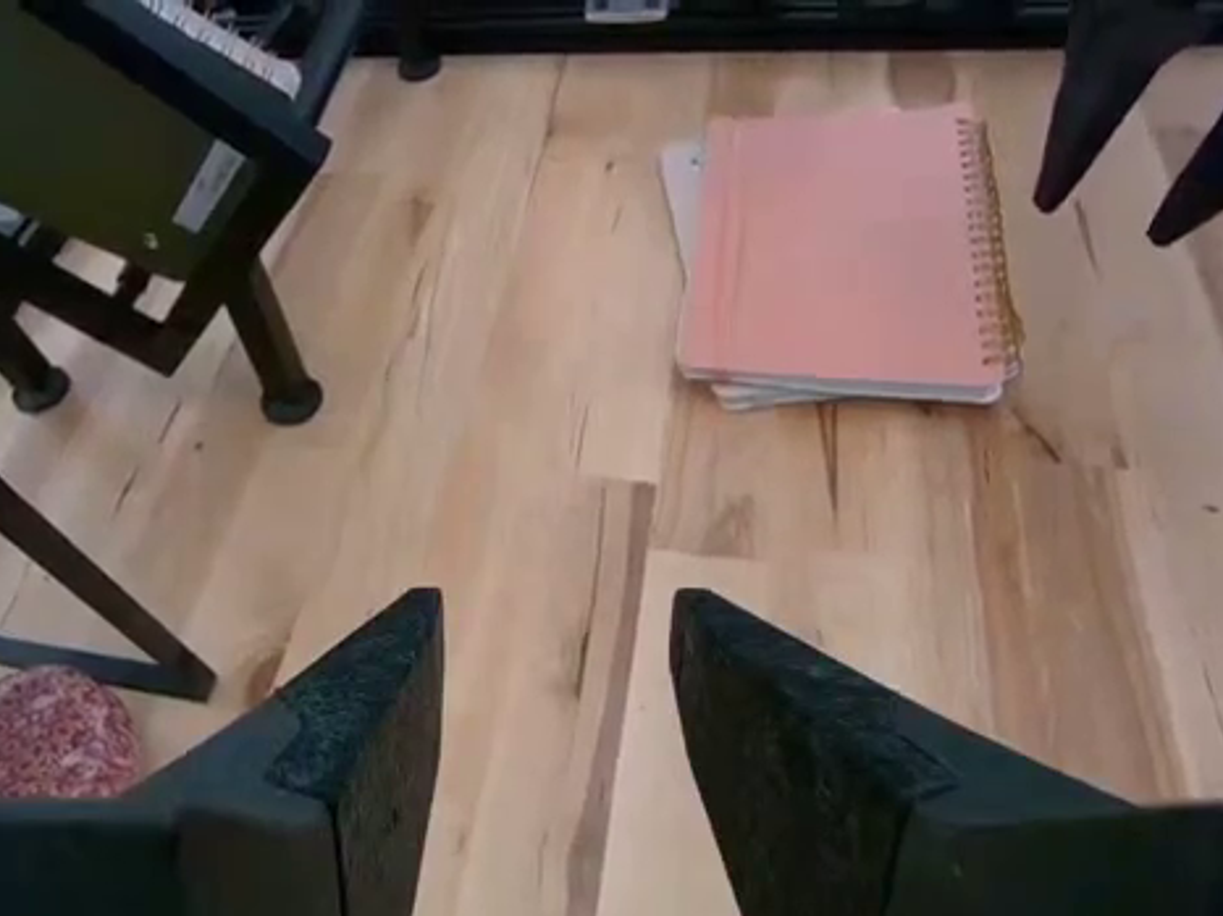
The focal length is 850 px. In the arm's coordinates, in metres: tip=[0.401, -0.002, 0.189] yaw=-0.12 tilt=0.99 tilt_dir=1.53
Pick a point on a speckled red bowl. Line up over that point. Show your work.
Speckled red bowl: at (40, 738)
Where the gripper would land: (598, 910)
Offset right in the picture ≈ -0.179 m
Offset up in the picture ≈ 0.047 m
Picture right, in the arm's axes = (cos(yaw), sin(yaw)) = (cos(-0.12), sin(-0.12)) = (0.993, -0.120)
Picture up, in the arm's axes = (-sin(yaw), cos(yaw)) = (0.120, 0.993)
Move = offset right · picture right + offset up · picture up = -0.179 · (0.993, -0.120) + 0.047 · (0.120, 0.993) = (-0.172, 0.068) m
Goal = tip + move = (0.401, -0.002) + (-0.172, 0.068) = (0.229, 0.066) m
Length of the move = √((-0.172)² + 0.068²) = 0.185 m
Lined up before the move (within 0.02 m)? 0.185 ≥ 0.02, so no
